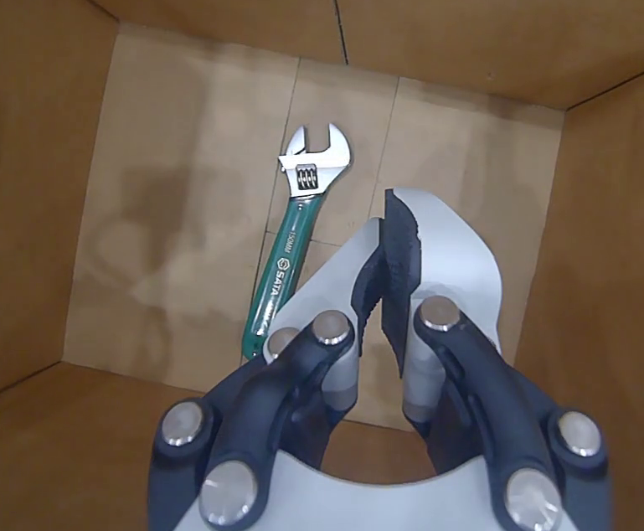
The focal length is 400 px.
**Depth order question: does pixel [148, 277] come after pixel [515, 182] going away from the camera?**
Yes

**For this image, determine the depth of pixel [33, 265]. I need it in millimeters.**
Pixel [33, 265] sits about 249 millimetres away.

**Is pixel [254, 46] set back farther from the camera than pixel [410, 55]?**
Yes

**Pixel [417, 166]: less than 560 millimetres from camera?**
Yes

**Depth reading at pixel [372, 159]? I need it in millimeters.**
The camera is 245 millimetres from pixel [372, 159].

